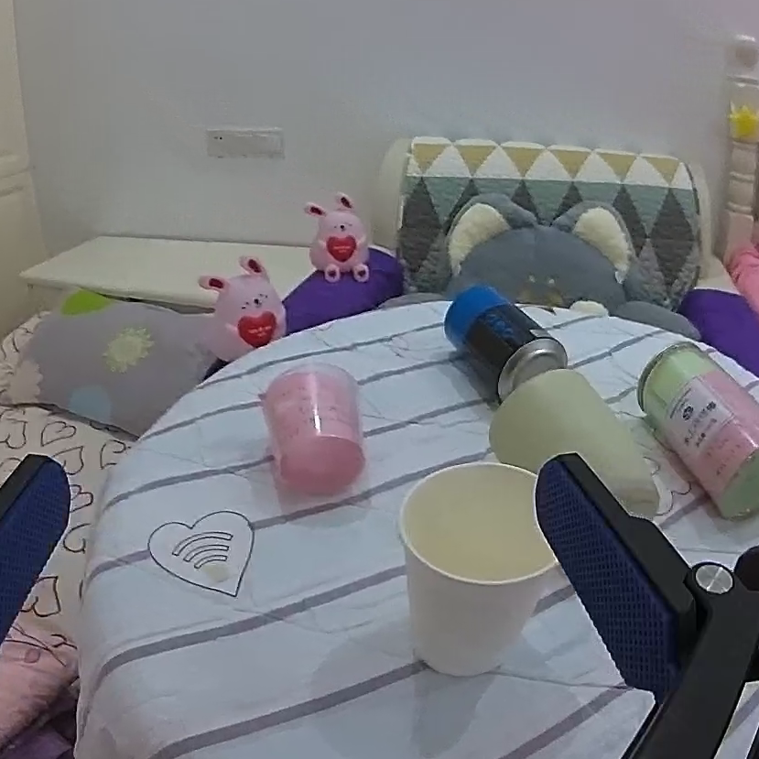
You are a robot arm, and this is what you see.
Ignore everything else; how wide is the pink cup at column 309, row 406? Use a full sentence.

A grasp on the pink cup at column 309, row 406 requires a jaw opening of about 56 mm.

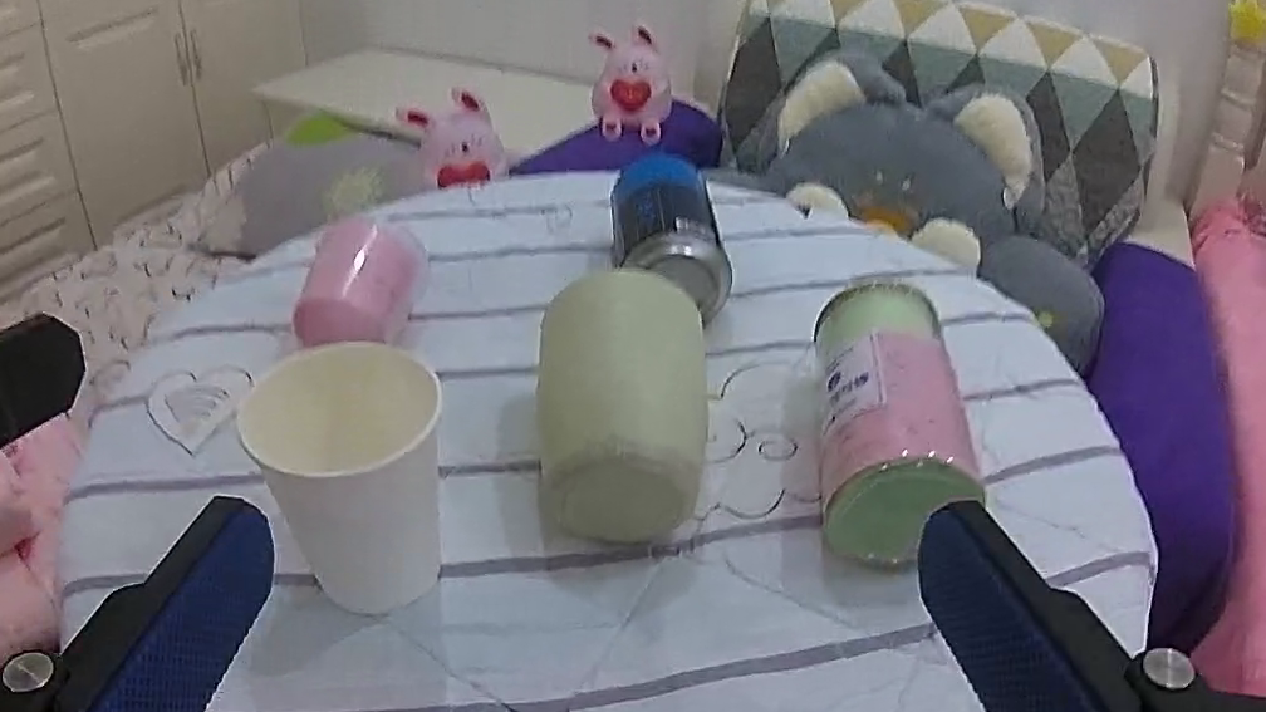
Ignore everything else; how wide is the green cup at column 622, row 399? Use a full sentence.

A grasp on the green cup at column 622, row 399 requires a jaw opening of about 70 mm.

